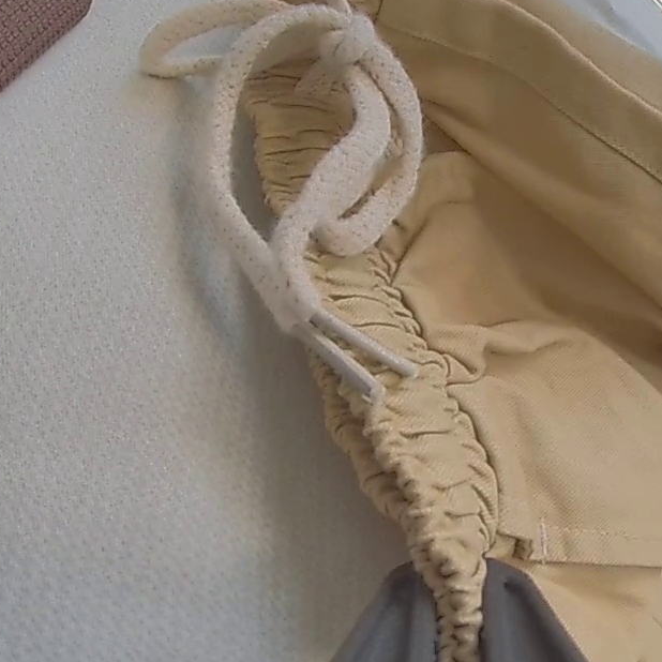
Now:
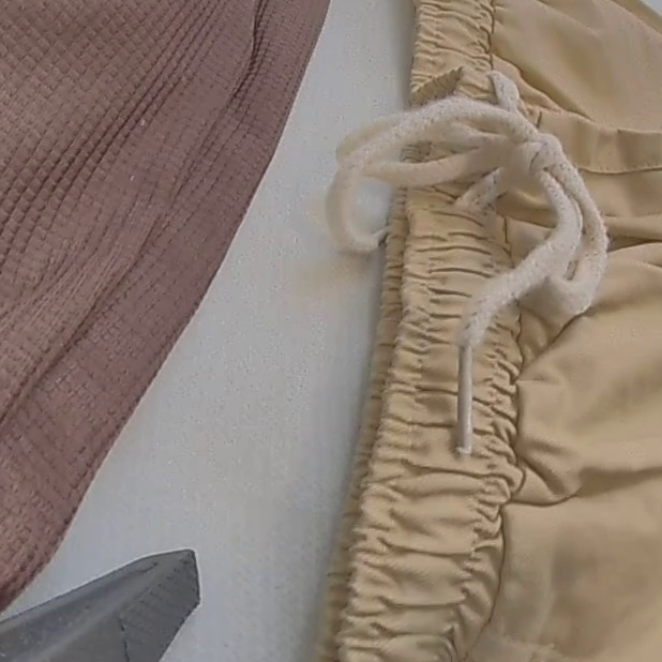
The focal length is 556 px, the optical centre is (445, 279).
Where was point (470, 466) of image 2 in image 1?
moved
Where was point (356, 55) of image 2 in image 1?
[79, 112]
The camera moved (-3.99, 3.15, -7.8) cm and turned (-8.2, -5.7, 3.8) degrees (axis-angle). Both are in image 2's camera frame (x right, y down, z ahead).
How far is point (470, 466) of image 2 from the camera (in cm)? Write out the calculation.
Same point in image 1: it moved, so can't triangulate
Depth ≈ 11.3 cm
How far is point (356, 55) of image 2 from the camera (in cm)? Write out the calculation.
Same point in image 1: (79, 112)
Lens distortion: too large to triangulate
Depth ≈ 18.3 cm
